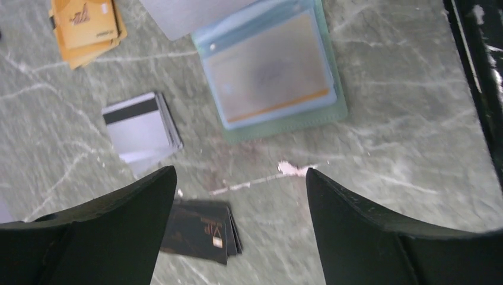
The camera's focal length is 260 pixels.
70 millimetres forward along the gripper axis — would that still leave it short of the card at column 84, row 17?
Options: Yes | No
Yes
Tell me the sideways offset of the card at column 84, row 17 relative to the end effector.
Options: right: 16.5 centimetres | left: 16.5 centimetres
left: 16.5 centimetres
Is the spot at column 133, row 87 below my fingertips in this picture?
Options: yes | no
no
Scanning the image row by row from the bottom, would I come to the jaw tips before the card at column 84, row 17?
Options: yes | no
yes
